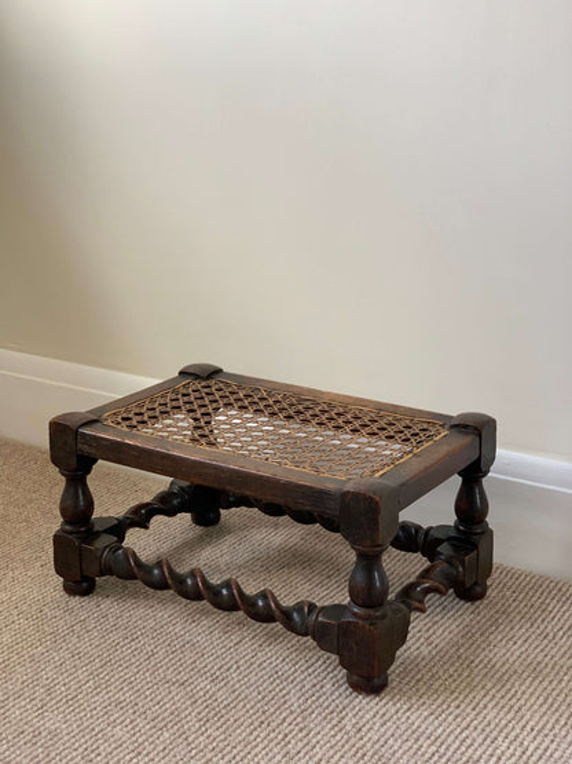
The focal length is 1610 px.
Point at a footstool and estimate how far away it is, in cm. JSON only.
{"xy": [293, 483], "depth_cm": 141.7}
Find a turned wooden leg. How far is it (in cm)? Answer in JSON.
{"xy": [367, 613], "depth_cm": 141.7}
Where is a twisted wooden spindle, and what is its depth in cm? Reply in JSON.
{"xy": [209, 591], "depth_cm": 150.6}
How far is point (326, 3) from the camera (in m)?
1.65
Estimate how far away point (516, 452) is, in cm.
165.8
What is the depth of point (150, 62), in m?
1.79
